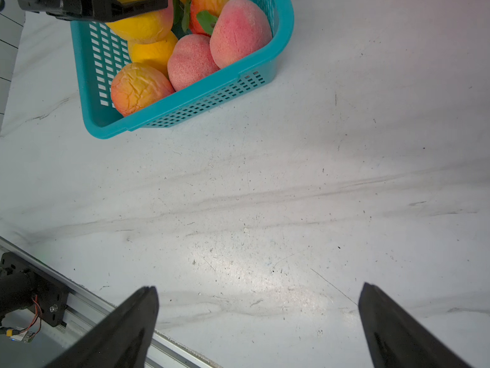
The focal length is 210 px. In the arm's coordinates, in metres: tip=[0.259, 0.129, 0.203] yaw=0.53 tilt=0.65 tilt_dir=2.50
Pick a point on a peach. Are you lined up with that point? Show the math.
Peach: at (242, 34)
Going straight down, the gripper lands at: (299, 239)
Offset right in the image ≈ -0.046 m
Offset up in the image ≈ 0.204 m
Image right, in the arm's axes = (cos(yaw), sin(yaw)) = (cos(0.53), sin(0.53)) = (0.863, 0.506)
Image up, in the arm's axes = (-sin(yaw), cos(yaw)) = (-0.506, 0.863)
Move = offset right · image right + offset up · image up = -0.046 · (0.863, 0.506) + 0.204 · (-0.506, 0.863) = (-0.143, 0.153) m
Goal = tip + move = (0.259, 0.129) + (-0.143, 0.153) = (0.116, 0.282) m
Length of the move = √((-0.143)² + 0.153²) = 0.209 m
Lined up (within 0.02 m)? 0.209 ≥ 0.02, so no
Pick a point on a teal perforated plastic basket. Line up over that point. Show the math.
Teal perforated plastic basket: at (101, 50)
Going straight down, the gripper lands at: (299, 239)
Offset right in the image ≈ -0.256 m
Offset up in the image ≈ 0.234 m
Image right, in the arm's axes = (cos(yaw), sin(yaw)) = (cos(0.53), sin(0.53)) = (0.863, 0.506)
Image up, in the arm's axes = (-sin(yaw), cos(yaw)) = (-0.506, 0.863)
Move = offset right · image right + offset up · image up = -0.256 · (0.863, 0.506) + 0.234 · (-0.506, 0.863) = (-0.339, 0.072) m
Goal = tip + move = (0.259, 0.129) + (-0.339, 0.072) = (-0.080, 0.201) m
Length of the move = √((-0.339)² + 0.072²) = 0.347 m
Lined up to begin with (within 0.02 m)? 0.347 ≥ 0.02, so no
